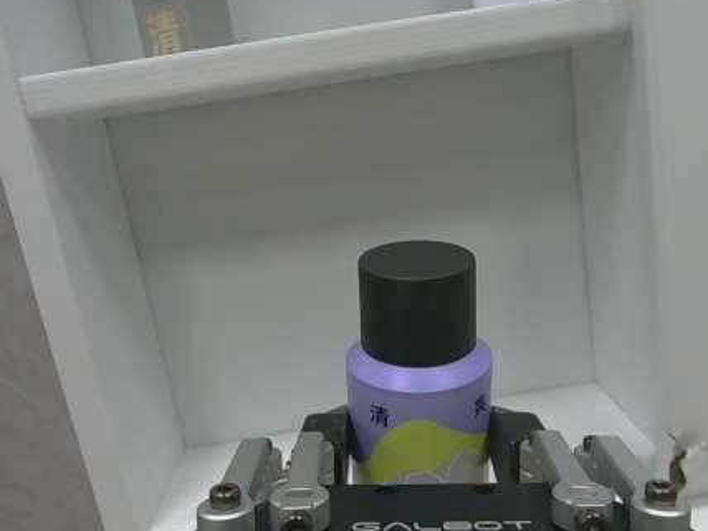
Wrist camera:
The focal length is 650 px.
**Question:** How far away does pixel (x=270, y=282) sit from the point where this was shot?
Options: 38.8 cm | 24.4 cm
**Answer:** 38.8 cm

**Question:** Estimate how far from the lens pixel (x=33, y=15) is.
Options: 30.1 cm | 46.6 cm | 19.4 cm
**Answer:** 30.1 cm

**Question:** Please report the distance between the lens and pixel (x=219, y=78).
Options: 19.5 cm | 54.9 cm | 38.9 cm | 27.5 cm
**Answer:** 27.5 cm

